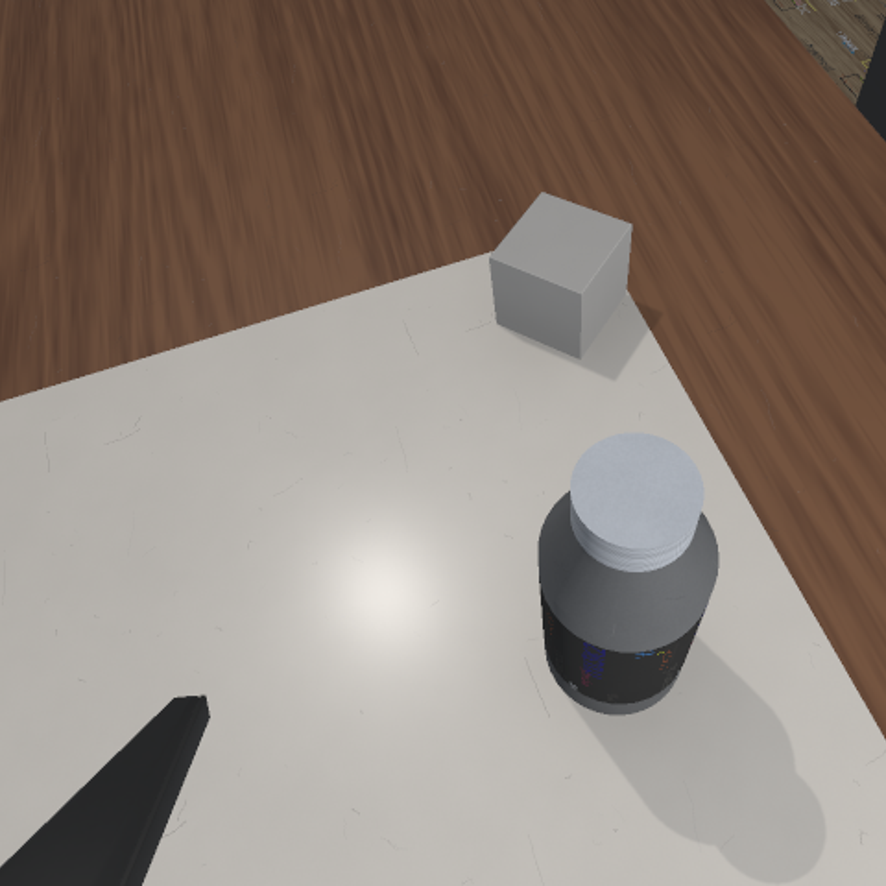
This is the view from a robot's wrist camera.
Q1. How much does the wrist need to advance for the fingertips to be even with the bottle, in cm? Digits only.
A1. 7

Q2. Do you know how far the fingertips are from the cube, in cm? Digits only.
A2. 22

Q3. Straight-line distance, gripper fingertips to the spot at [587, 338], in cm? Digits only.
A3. 24

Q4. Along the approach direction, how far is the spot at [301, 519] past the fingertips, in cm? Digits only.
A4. 18

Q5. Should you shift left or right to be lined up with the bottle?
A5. right

